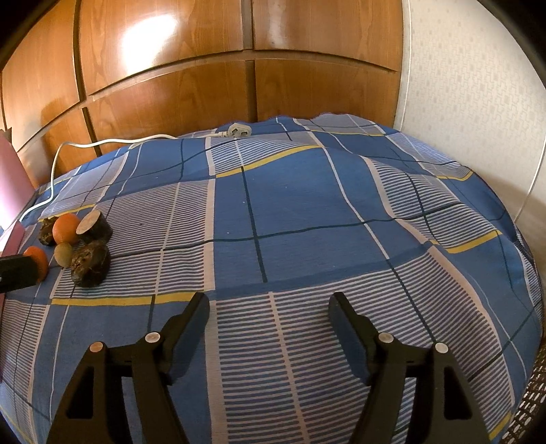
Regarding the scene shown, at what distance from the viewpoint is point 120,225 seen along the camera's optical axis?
179mm

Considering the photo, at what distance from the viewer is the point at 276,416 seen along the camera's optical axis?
0.236 ft

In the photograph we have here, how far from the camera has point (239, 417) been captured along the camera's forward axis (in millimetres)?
71

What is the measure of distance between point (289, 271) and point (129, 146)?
0.392 meters

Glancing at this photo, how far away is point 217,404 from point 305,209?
0.162 m

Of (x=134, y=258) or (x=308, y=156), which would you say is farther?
(x=308, y=156)

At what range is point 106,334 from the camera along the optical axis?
97 mm

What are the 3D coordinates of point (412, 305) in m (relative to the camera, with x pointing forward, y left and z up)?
(0.110, -0.096, -0.044)

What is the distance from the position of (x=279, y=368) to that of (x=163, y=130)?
18.21 inches

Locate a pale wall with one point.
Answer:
(461,85)

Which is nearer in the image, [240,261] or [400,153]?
[240,261]

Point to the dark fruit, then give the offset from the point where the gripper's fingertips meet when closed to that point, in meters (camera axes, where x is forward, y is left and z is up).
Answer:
(90, 263), offset (-0.012, 0.137, 0.017)

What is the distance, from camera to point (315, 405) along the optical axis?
7.5 cm

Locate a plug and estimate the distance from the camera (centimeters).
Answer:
(239,130), 29.3 centimeters

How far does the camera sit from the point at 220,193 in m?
0.204

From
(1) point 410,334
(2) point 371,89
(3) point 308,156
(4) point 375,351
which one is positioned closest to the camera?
(4) point 375,351

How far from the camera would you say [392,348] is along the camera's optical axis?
0.201 ft

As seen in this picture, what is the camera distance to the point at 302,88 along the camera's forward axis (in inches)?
14.16

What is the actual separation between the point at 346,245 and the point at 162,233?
0.500 ft

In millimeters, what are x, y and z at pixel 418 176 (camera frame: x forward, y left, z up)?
(233, -213, 88)
